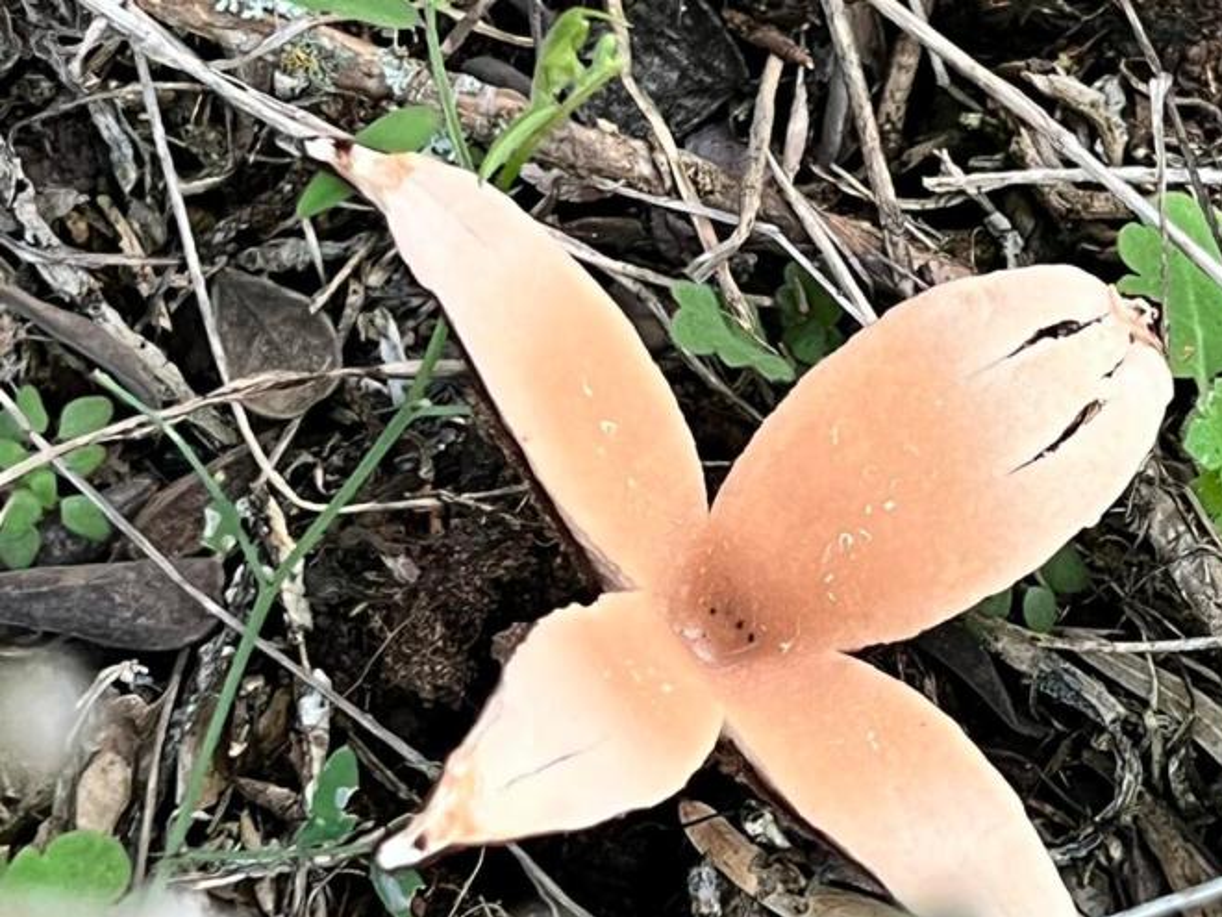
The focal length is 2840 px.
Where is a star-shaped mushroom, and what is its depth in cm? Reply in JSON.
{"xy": [778, 560], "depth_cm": 21.5}
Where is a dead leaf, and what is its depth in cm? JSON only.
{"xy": [274, 341], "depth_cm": 24.6}
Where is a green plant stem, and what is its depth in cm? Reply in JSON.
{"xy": [274, 588], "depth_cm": 21.8}
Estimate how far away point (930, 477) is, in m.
0.213
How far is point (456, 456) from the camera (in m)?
0.242
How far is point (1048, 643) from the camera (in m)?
0.239
